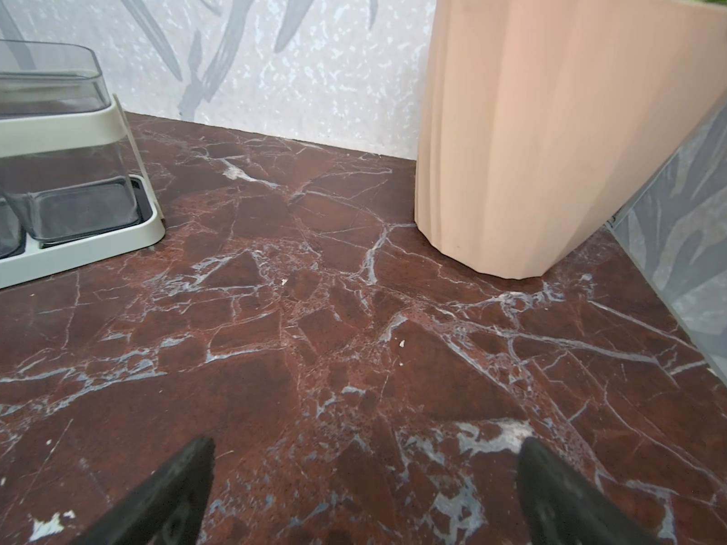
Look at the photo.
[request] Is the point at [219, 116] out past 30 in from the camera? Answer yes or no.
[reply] No.
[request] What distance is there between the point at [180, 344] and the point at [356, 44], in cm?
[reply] About 35.6 cm, straight-line.
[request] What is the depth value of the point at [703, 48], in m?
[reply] Maybe 0.142 m.
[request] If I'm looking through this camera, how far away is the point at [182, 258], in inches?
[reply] 9.8 in or so.
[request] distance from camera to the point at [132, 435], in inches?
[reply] Roughly 6.3 in from the viewpoint.
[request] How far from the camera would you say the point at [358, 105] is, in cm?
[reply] The camera is 40.4 cm from the point at [358, 105].
